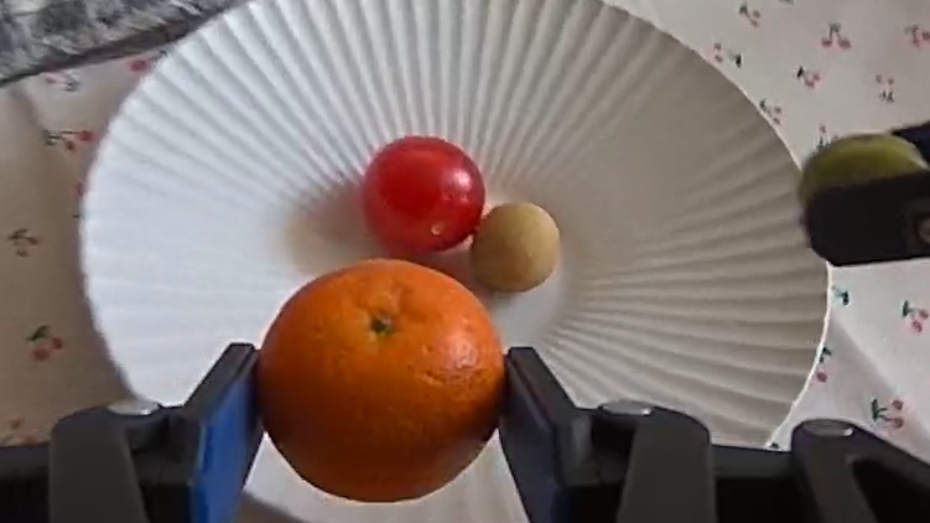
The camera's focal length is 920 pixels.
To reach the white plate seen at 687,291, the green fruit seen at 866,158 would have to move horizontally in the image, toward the left.
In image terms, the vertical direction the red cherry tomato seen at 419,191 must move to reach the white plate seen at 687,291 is down.
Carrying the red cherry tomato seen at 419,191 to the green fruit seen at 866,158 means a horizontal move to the right in the frame.
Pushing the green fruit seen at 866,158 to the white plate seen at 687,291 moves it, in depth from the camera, farther
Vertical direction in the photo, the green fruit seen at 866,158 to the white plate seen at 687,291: down.
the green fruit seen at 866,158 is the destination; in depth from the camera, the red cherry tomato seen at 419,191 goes closer
